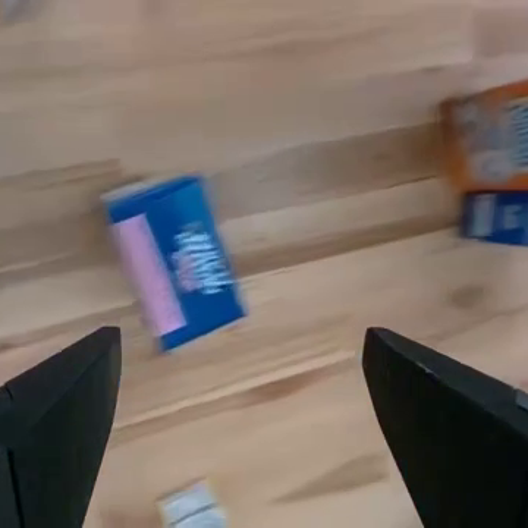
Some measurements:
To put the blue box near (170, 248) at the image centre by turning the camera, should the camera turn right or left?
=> left
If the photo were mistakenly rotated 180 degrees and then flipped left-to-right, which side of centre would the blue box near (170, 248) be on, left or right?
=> left
